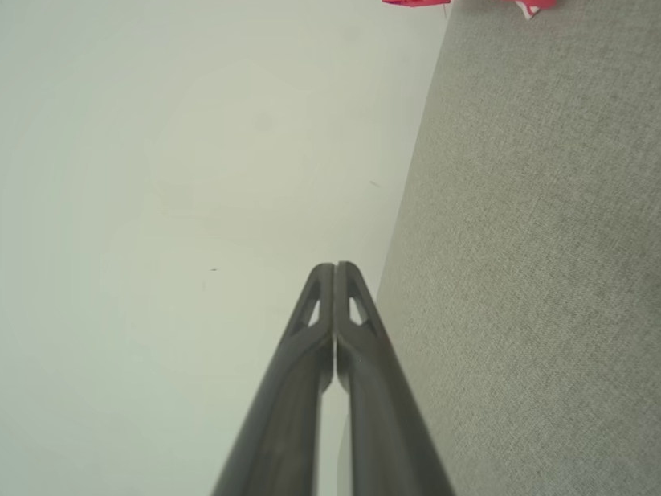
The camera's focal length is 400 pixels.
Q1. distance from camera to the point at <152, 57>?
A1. 54.2cm

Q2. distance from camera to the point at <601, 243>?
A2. 16.4cm

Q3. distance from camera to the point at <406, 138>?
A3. 58.8cm

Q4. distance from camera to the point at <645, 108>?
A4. 15.0cm

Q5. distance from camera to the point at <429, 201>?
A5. 36.4cm

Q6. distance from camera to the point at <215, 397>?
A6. 80.8cm

